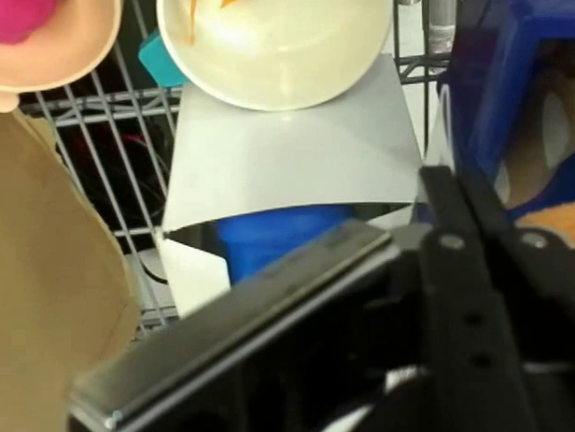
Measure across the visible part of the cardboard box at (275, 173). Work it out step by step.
Actual size ≈ 14.1 cm
Opposite edges: (166, 205), (413, 135)
Size in pixels = √((413 - 166)² + (205 - 135)²) = 257 px
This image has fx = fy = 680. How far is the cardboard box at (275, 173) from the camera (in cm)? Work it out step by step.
Depth = focal length · actual size / size in pixels = 680 · 14.1 / 257 = 37.3 cm
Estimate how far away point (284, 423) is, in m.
0.108
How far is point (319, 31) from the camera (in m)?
0.418
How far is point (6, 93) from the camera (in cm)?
38.9
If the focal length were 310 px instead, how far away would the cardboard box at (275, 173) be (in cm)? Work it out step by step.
Depth = focal length · actual size / size in pixels = 310 · 14.1 / 257 = 17.0 cm
